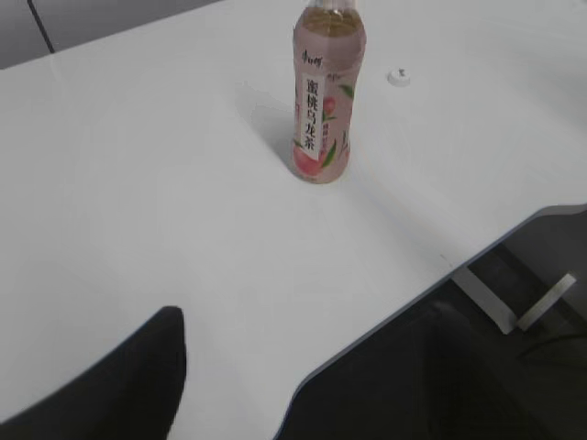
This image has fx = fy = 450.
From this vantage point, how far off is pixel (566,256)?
Approximately 1175mm.

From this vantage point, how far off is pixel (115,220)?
Approximately 450mm.

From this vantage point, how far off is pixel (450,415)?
Approximately 101mm.

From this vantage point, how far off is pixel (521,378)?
Approximately 83mm.

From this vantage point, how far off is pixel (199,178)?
Approximately 485mm.

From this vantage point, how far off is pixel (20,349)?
Approximately 369mm.

